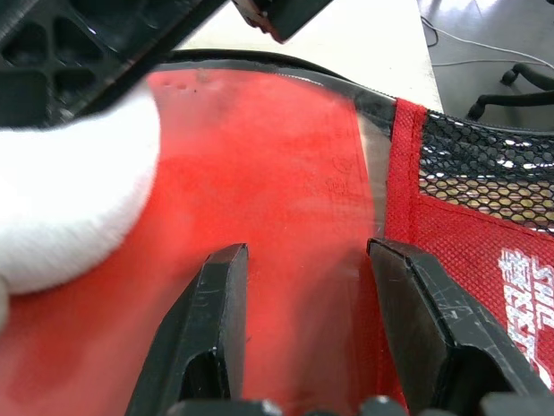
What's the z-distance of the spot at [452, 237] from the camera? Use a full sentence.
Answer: The camera depth at the spot at [452, 237] is 11.4 centimeters.
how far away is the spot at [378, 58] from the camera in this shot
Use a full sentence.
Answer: In camera coordinates, the spot at [378, 58] has a depth of 20.3 centimeters.
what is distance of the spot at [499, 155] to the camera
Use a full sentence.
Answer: The depth of the spot at [499, 155] is 12.9 centimeters.
